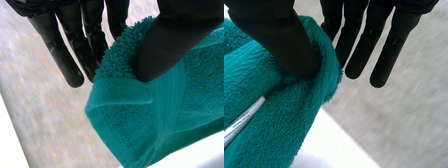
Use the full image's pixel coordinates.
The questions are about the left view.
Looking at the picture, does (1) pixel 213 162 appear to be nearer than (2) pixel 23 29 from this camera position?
Yes

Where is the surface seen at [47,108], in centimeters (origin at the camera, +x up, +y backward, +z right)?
(-10.5, -61.3, -28.9)

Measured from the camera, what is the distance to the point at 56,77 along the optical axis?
0.638m

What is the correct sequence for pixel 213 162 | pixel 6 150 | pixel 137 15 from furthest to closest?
1. pixel 137 15
2. pixel 6 150
3. pixel 213 162

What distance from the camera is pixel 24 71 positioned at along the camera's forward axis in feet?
2.049

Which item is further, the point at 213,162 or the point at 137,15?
the point at 137,15

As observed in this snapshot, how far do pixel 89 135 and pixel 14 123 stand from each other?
325 millimetres

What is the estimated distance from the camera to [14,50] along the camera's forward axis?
0.634 m

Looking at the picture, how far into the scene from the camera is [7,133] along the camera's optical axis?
0.567 meters

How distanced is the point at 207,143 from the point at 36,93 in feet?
2.357

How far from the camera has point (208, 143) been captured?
0.489 m

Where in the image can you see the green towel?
[154, 119]

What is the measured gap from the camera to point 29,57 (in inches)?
25.08

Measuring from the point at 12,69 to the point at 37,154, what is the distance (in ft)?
1.304

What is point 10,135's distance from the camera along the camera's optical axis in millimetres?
571

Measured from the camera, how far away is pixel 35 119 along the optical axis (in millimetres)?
600

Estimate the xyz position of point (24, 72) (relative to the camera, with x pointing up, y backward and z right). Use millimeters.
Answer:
(59, -624, -401)

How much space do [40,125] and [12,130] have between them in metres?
0.113
